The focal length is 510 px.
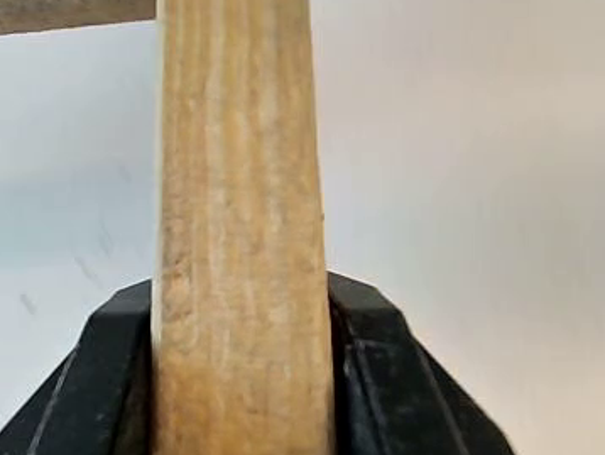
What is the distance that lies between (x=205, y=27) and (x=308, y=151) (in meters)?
0.027

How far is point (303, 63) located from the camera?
0.082 m

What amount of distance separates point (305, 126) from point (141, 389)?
0.044 meters

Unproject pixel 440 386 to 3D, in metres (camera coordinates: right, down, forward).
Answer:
(0.016, 0.019, 0.062)

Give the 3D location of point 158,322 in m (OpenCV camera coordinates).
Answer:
(-0.020, 0.013, 0.068)

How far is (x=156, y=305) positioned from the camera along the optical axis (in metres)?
0.069

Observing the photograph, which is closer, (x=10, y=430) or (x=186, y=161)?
(x=10, y=430)

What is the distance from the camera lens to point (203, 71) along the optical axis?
0.262ft

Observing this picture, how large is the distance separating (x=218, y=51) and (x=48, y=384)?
0.055m

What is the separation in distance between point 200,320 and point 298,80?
4.0cm

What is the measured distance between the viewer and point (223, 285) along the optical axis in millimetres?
70

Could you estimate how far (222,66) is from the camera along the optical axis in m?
0.081

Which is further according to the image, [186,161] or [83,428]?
[186,161]

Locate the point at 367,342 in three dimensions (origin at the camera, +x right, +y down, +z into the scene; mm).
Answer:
(8, 15, 67)

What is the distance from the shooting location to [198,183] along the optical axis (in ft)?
0.244

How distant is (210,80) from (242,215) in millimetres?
23

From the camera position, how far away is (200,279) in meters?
0.070

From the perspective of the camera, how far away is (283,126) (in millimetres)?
78

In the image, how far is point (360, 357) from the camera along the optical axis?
6.5 cm
